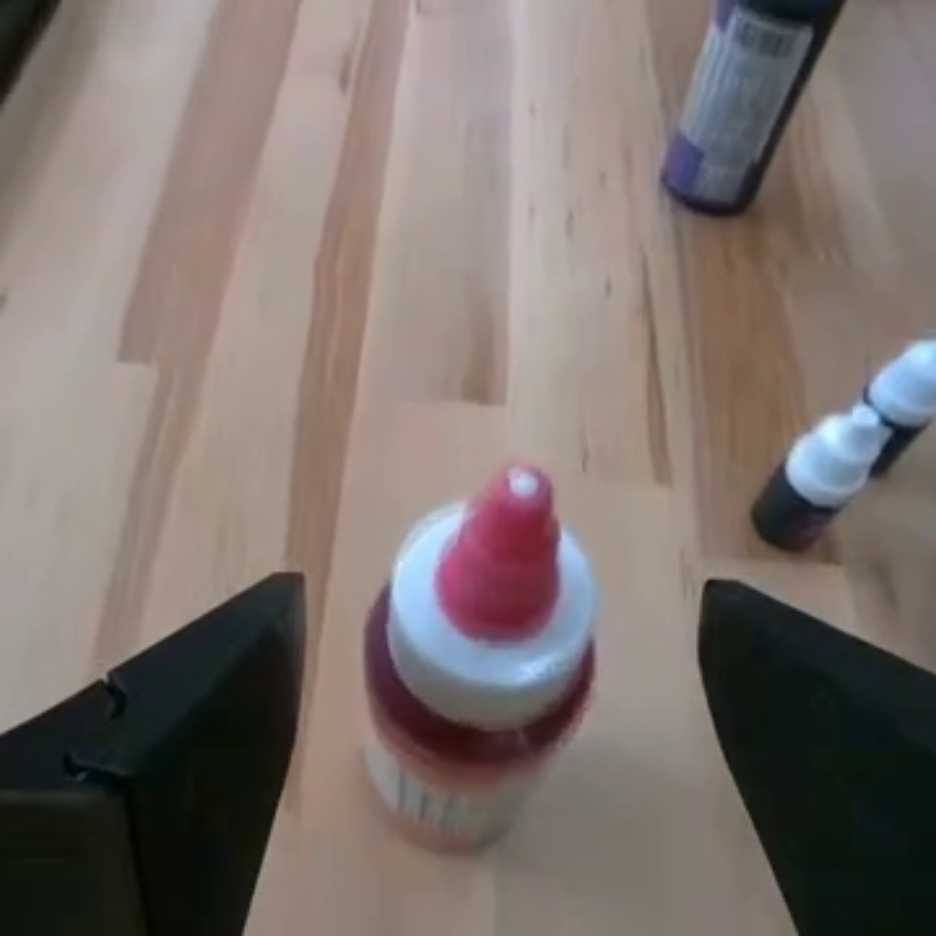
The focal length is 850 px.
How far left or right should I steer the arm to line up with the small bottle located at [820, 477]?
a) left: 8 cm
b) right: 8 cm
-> b) right: 8 cm
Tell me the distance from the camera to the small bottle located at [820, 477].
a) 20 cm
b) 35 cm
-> a) 20 cm
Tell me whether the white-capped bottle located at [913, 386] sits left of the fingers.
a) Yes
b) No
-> b) No
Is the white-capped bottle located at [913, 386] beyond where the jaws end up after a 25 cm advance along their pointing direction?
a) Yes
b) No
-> b) No
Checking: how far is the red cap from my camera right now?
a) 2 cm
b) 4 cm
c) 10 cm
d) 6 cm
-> c) 10 cm
